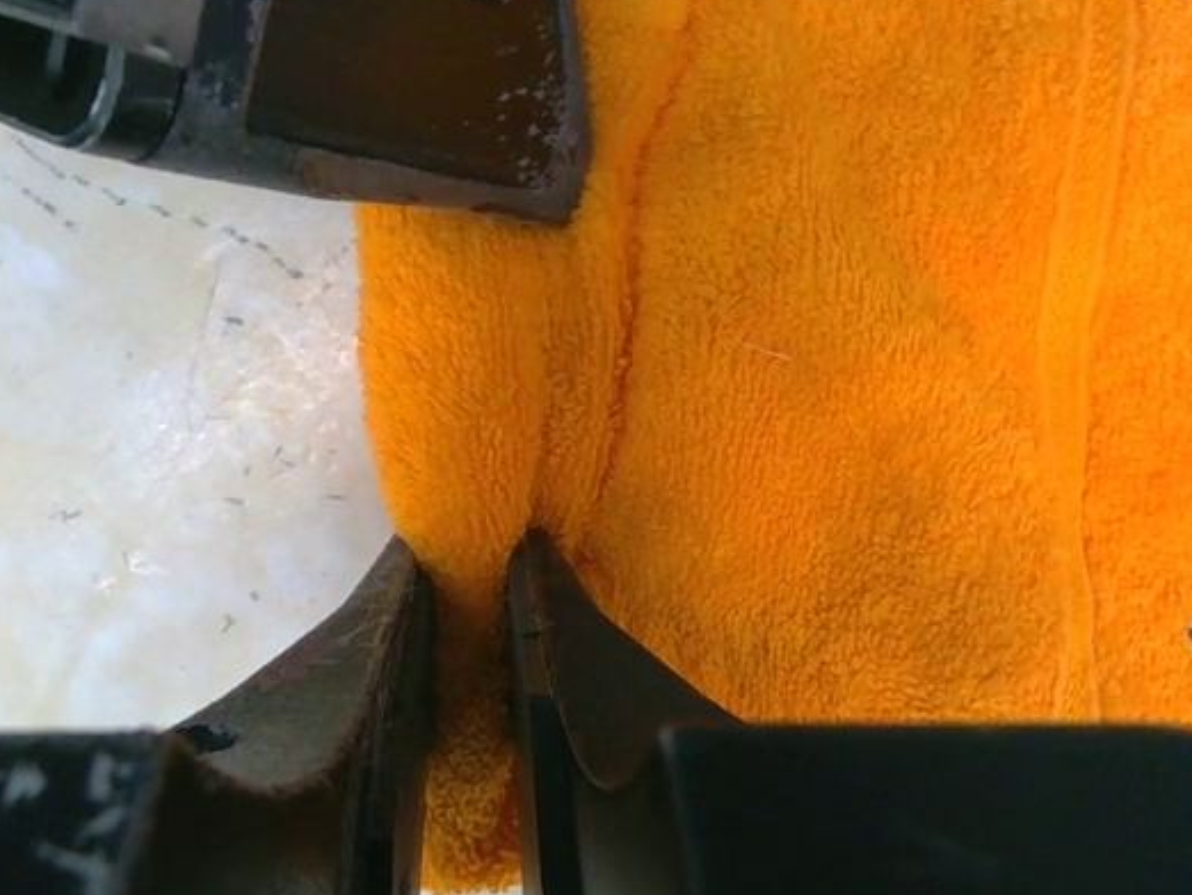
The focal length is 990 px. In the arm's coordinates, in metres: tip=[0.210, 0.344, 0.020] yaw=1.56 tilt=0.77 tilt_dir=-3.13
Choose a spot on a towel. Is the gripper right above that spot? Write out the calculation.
Towel: at (957, 389)
Where the gripper would land: (479, 548)
Gap right in the image ≈ 0.066 m
Gap up in the image ≈ 0.026 m
Image right, in the arm's axes = (cos(yaw), sin(yaw)) = (cos(1.56), sin(1.56)) = (0.011, 1.000)
Image up, in the arm's axes = (-sin(yaw), cos(yaw)) = (-1.000, 0.011)
Move = gap right · image right + gap up · image up = 0.066 · (0.011, 1.000) + 0.026 · (-1.000, 0.011) = (-0.025, 0.066) m
Goal = tip + move = (0.210, 0.344) + (-0.025, 0.066) = (0.185, 0.410) m
Distance to move = √((-0.025)² + 0.066²) = 0.071 m
Lined up (within 0.02 m)? 0.071 ≥ 0.02, so no
